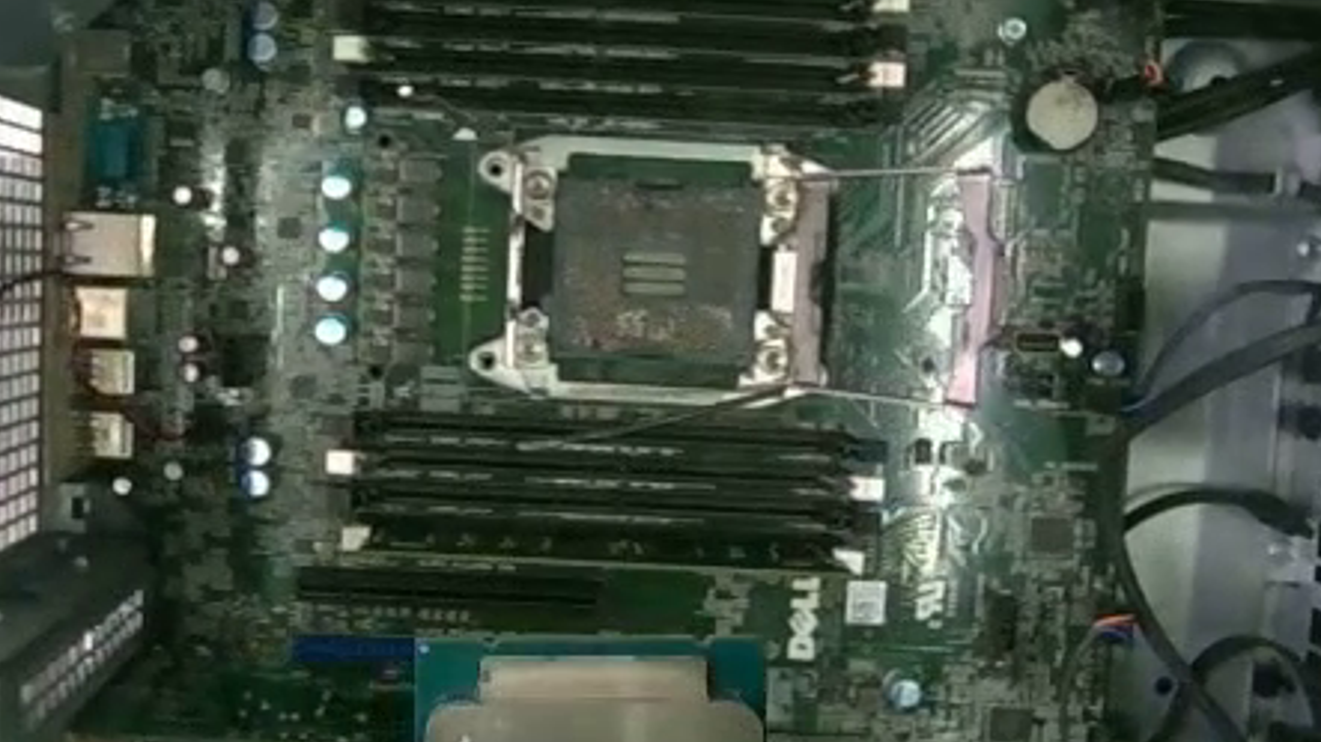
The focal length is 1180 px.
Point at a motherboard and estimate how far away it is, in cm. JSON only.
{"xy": [529, 290], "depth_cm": 34.3}
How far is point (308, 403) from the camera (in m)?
0.347
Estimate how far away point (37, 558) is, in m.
0.310
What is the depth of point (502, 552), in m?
0.349
